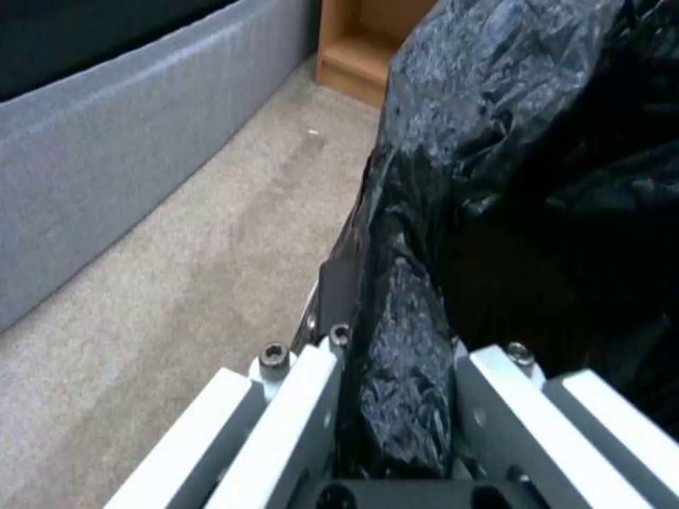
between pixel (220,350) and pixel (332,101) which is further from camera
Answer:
pixel (332,101)
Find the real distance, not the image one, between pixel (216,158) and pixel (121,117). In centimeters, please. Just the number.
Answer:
22.2
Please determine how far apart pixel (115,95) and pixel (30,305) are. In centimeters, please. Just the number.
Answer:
22.8
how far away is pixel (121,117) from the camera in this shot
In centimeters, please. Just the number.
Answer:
47.3
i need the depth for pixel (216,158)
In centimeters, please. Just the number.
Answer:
68.7
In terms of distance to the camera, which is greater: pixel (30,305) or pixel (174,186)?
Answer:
pixel (174,186)
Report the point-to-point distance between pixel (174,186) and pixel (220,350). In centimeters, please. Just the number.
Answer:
26.7
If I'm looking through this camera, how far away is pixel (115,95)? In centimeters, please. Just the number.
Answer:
45.6
